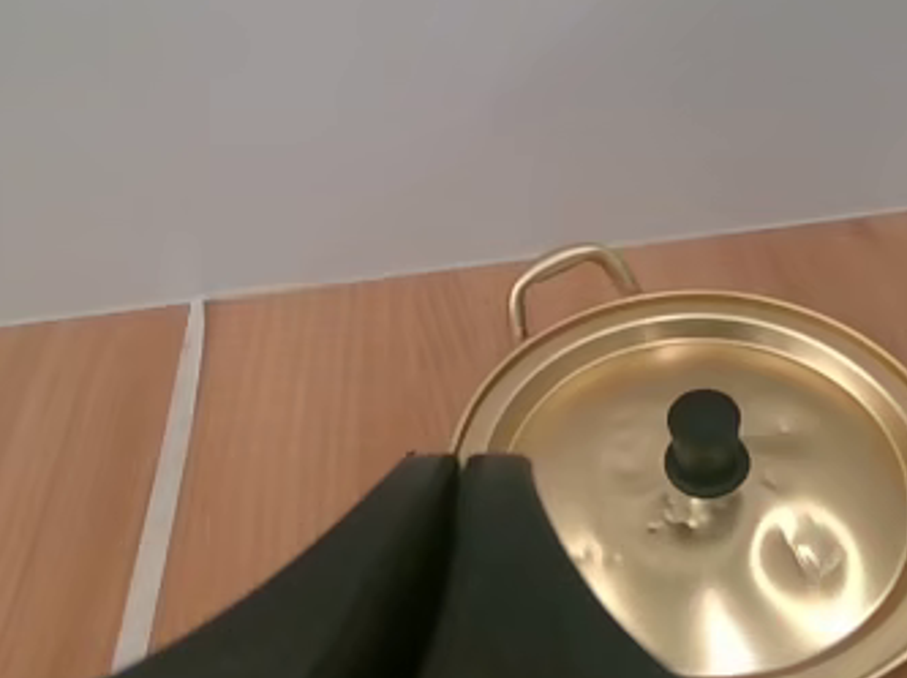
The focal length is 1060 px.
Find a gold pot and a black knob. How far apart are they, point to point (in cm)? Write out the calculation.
Gold pot: pixel (723, 499), depth ≈ 33.3 cm
Black knob: pixel (704, 437), depth ≈ 32.5 cm
Offset across the image ≈ 2.2 cm
Depth offset = 33.3 − 32.5 = 0.8 cm
Straight-line distance = √(offset across the image² + depth offset²) = √(2.2² + 0.8²) = 2.3 cm
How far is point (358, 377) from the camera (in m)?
0.489
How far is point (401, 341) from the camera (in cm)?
50.4
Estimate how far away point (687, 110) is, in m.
0.496
